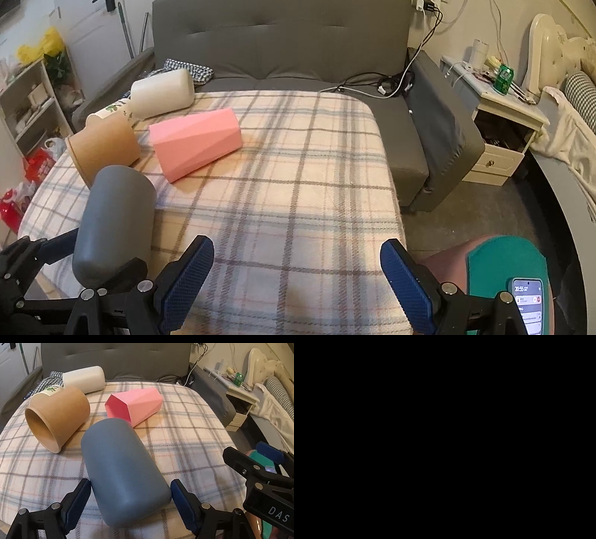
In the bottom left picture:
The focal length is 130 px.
length estimate for the pink faceted cup at 135,405 - 4 inches.
the white cup at 83,378 compared to the blue-grey cup at 124,471, nearer - The blue-grey cup.
Distance (the white cup at 83,378, the pink faceted cup at 135,405) - 7 inches.
